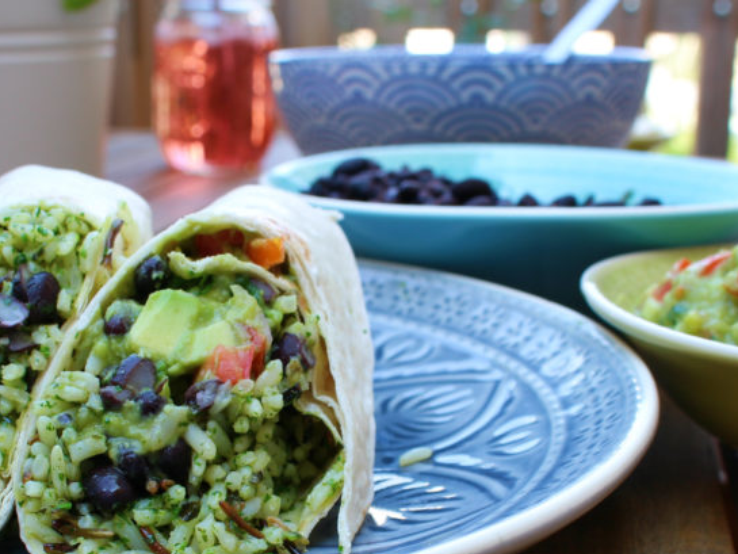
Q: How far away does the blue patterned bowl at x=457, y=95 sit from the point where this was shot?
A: 71.4 cm
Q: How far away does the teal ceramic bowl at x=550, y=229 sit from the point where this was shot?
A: 54.6 cm
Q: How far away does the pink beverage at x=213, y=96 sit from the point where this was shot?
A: 90.1 cm
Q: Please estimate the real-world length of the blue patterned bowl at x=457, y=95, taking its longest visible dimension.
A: 15.6 cm
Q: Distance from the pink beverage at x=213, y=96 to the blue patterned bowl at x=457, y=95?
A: 22.4 cm
